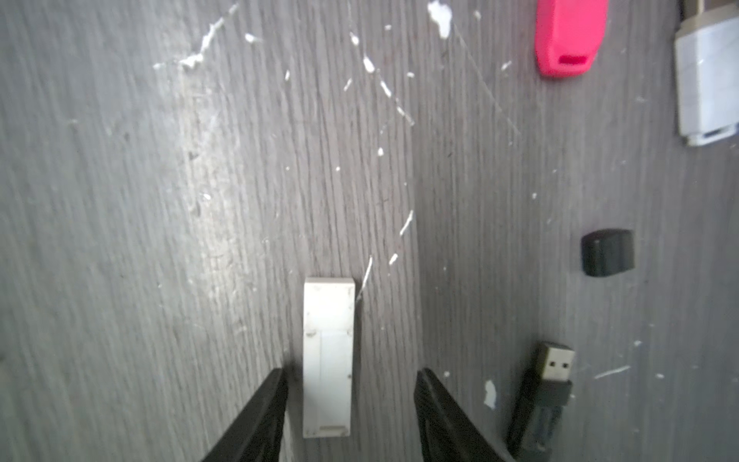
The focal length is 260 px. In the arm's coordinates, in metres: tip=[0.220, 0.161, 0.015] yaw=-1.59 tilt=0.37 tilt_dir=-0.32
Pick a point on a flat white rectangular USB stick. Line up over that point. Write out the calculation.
Flat white rectangular USB stick: pixel (328, 319)
Going straight down, the gripper lands at: (356, 372)
Offset right in the image ~ -0.010 m
Offset up in the image ~ 0.023 m
Image right, in the arm's axes = (cos(yaw), sin(yaw)) = (cos(-1.59), sin(-1.59)) = (-0.019, -1.000)
Image up, in the arm's axes = (-sin(yaw), cos(yaw)) = (1.000, -0.019)
Move = offset right * image right + offset up * image up = -0.010 * (-0.019, -1.000) + 0.023 * (1.000, -0.019) = (0.023, 0.010) m
New position = tip + move = (0.220, 0.161) + (0.023, 0.010) = (0.243, 0.171) m
Distance to move = sqrt(0.023**2 + 0.010**2) = 0.025 m
Already lined up (within 0.02 m)? 0.025 >= 0.02, so no
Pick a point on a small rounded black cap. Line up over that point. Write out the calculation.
Small rounded black cap: pixel (607, 251)
Going straight down, the gripper lands at: (356, 372)
Offset right in the image ~ 0.093 m
Offset up in the image ~ 0.044 m
Image right, in the arm's axes = (cos(yaw), sin(yaw)) = (cos(-1.59), sin(-1.59)) = (-0.019, -1.000)
Image up, in the arm's axes = (-sin(yaw), cos(yaw)) = (1.000, -0.019)
Move = offset right * image right + offset up * image up = 0.093 * (-0.019, -1.000) + 0.044 * (1.000, -0.019) = (0.042, -0.094) m
New position = tip + move = (0.220, 0.161) + (0.042, -0.094) = (0.262, 0.067) m
Distance to move = sqrt(0.042**2 + (-0.094)**2) = 0.103 m
Already lined up (within 0.02 m)? 0.103 >= 0.02, so no
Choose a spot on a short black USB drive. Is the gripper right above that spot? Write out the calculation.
Short black USB drive: pixel (544, 394)
Going straight down, the gripper lands at: (356, 372)
Offset right in the image ~ 0.074 m
Offset up in the image ~ -0.010 m
Image right, in the arm's axes = (cos(yaw), sin(yaw)) = (cos(-1.59), sin(-1.59)) = (-0.019, -1.000)
Image up, in the arm's axes = (-sin(yaw), cos(yaw)) = (1.000, -0.019)
Move = offset right * image right + offset up * image up = 0.074 * (-0.019, -1.000) + (-0.010) * (1.000, -0.019) = (-0.011, -0.074) m
New position = tip + move = (0.220, 0.161) + (-0.011, -0.074) = (0.209, 0.087) m
Distance to move = sqrt((-0.011)**2 + (-0.074)**2) = 0.075 m
Lined up (within 0.02 m)? 0.075 >= 0.02, so no
